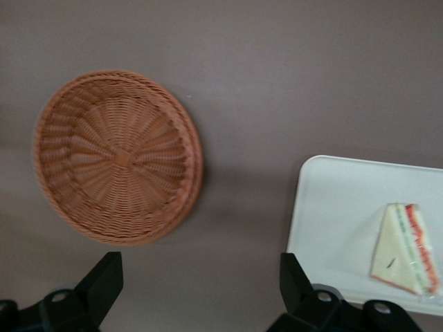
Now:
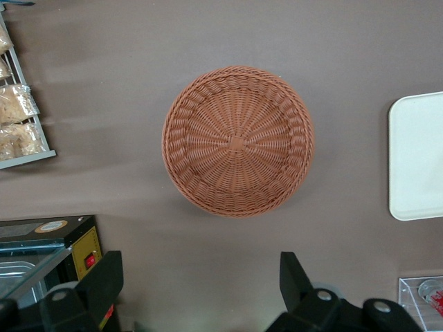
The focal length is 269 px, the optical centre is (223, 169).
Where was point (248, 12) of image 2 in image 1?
[168, 16]
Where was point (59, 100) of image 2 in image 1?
out of view
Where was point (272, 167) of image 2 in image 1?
[159, 195]
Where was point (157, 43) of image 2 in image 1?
[62, 24]
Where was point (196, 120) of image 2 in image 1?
[87, 121]
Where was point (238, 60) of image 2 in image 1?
[147, 66]
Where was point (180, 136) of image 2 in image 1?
[63, 134]
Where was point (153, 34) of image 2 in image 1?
[59, 13]
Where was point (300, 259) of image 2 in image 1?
[177, 306]
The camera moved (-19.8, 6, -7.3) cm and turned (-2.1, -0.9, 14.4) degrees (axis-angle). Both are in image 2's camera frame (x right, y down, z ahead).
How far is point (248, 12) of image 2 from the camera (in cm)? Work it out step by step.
Same point in image 1: (168, 16)
Lens distortion: small
With the camera's turn undone = (168, 16) rotated by (2.1, 0.9, -14.4) degrees = (133, 22)
Shift in x = 133 - 248 = -115 px
Pixels from centre = 133 - 223 = -90 px
Depth = (focal length * move right - pixels from centre * move ahead) / shift = (269 * (-19.8) - (-90) * (-7.3)) / (-115) = (-5326.2 - 657) / (-115) = -5983.2 / (-115) = 52.0 cm
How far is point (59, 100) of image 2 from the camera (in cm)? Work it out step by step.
Same point in image 1: out of view, so can't triangulate
Depth ≈ 57.3 cm
